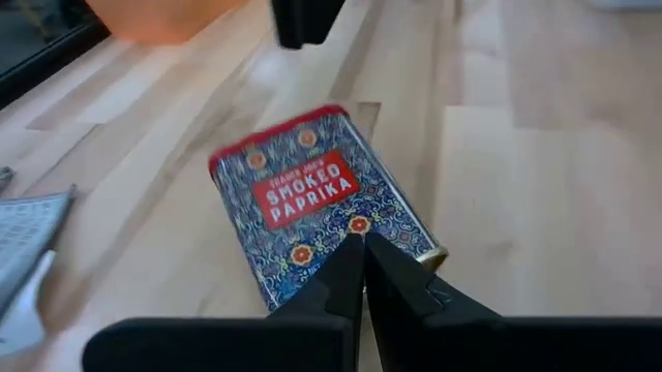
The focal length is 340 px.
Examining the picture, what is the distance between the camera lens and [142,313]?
0.497ft

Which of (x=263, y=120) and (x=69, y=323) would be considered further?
(x=263, y=120)

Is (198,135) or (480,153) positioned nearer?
(480,153)

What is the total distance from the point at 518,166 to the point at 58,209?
264mm

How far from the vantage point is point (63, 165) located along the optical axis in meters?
0.23

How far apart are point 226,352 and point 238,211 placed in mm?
89

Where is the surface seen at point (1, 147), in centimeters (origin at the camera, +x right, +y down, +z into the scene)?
(-25.3, -3.2, 25.3)

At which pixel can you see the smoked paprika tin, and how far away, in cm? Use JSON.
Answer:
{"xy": [318, 207], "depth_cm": 12.0}

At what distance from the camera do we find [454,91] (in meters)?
0.22

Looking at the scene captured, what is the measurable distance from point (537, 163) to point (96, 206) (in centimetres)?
25.0

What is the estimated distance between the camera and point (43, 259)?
0.17 m

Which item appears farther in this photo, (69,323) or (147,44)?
(147,44)

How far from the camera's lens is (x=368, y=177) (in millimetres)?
125

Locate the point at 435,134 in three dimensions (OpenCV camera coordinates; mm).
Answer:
(60, -32, 197)

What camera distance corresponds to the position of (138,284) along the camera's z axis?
0.16m

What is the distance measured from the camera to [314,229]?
115 millimetres

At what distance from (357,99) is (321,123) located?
3.86 inches

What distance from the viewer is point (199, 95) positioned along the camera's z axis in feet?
0.85
